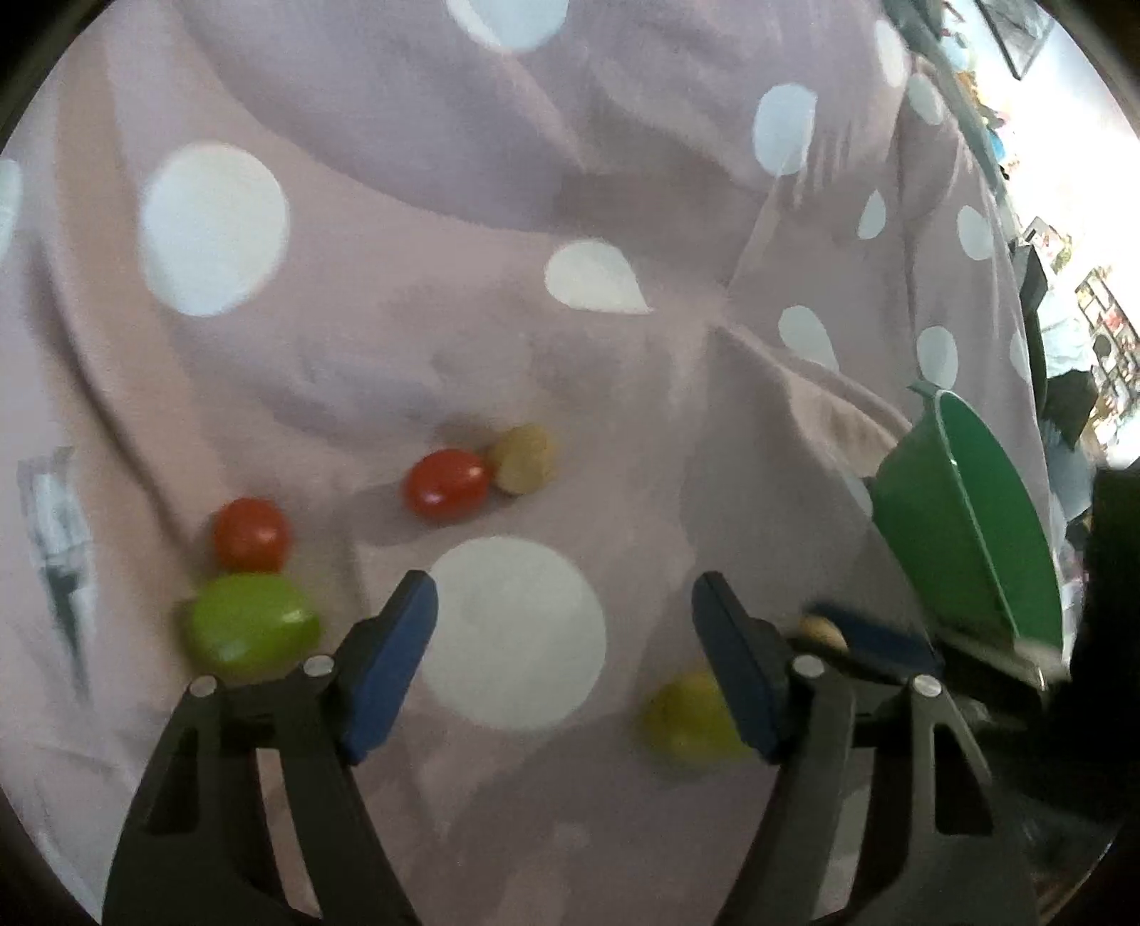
(1) If this picture were rotated 180 degrees, would the tan round fruit at x=520, y=458 end up to the right or left of the green fruit at x=251, y=625?
Solution: left
(2) A horizontal scan of the image sees the tan round fruit at x=520, y=458 before the green fruit at x=251, y=625. At which edge, left or right, does the scan finish?
Solution: left
(3) With only the camera's flash lighting them and equally reflective surfaces, which should I tell someone will look brighter, the tan round fruit at x=520, y=458 or the green fruit at x=251, y=625?
Solution: the green fruit
(4) If an editor dragged the two together until they overlapped, respecting occlusion by depth, which of the tan round fruit at x=520, y=458 or the green fruit at x=251, y=625 would get covered?
Solution: the tan round fruit
